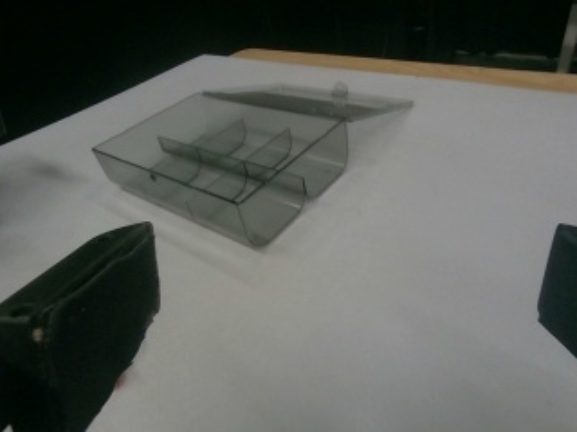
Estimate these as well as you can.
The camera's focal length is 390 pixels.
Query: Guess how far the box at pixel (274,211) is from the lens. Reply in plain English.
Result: I'd estimate 26.8cm.
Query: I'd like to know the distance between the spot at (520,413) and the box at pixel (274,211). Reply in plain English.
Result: Approximately 17.5cm.
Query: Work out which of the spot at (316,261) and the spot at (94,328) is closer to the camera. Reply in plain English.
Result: Going with the spot at (94,328).
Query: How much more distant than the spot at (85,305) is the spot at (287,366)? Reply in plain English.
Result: Looks like 13.6cm.
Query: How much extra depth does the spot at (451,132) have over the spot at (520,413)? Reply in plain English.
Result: The spot at (451,132) sits 18.3cm further back.
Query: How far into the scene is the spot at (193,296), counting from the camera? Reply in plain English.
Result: Roughly 25.0cm.
